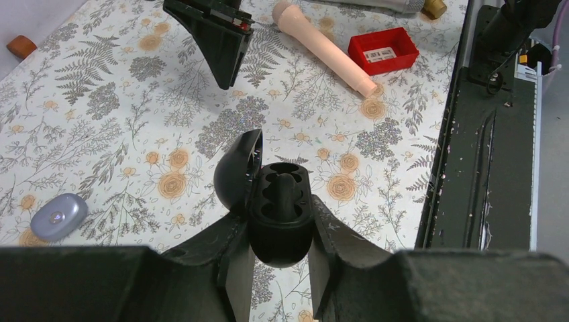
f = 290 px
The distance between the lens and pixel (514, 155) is 16.7 inches.
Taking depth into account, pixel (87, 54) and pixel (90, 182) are 10.1 inches apart.
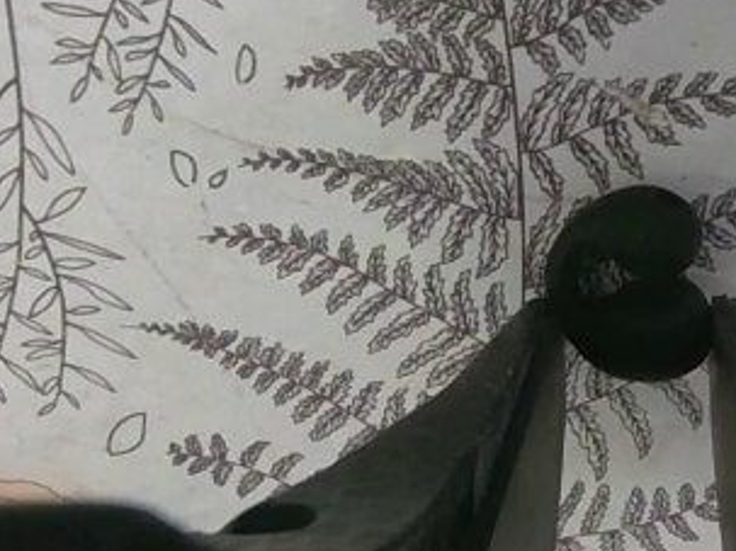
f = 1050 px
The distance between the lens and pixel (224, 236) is 5.8 inches.
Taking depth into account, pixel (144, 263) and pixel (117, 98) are 0.9 inches apart.
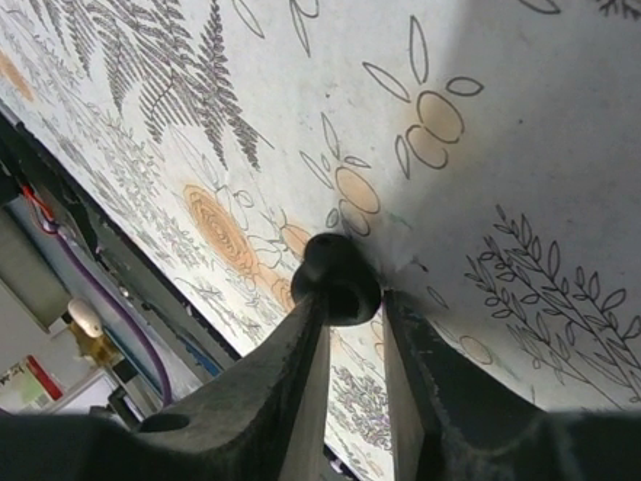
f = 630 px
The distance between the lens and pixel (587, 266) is 3.7 inches.
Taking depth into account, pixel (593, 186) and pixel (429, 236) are 1.7 inches apart.
